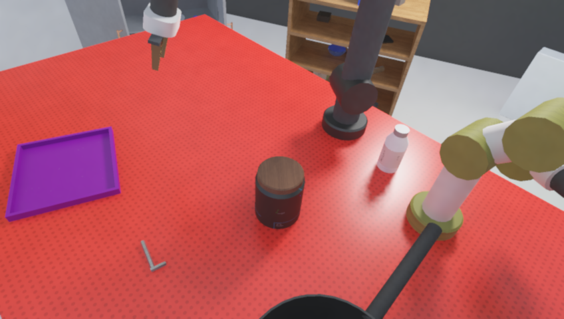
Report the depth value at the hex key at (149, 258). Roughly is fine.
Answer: Approx. 565 mm
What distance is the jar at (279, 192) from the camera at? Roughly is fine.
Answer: Approx. 554 mm
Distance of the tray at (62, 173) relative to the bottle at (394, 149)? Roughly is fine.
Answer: Approx. 699 mm
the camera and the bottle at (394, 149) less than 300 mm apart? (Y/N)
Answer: N
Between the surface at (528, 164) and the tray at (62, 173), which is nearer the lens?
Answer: The surface at (528, 164)
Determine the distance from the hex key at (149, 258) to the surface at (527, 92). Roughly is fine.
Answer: Approx. 2558 mm
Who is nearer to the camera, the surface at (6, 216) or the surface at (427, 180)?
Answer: The surface at (6, 216)
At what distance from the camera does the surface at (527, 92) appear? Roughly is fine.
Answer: Approx. 2209 mm
